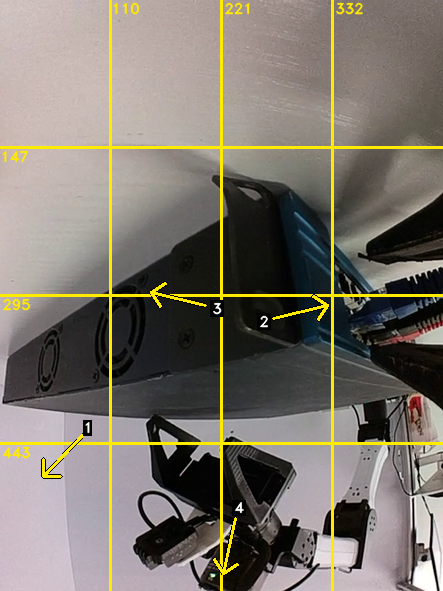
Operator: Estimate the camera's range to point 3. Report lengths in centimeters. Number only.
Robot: 10.9
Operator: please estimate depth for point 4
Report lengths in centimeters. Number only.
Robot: 24.9
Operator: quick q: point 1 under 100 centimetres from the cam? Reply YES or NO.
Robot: YES
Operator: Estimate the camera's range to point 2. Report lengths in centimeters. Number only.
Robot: 7.5
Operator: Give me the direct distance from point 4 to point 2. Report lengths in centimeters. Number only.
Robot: 33.4
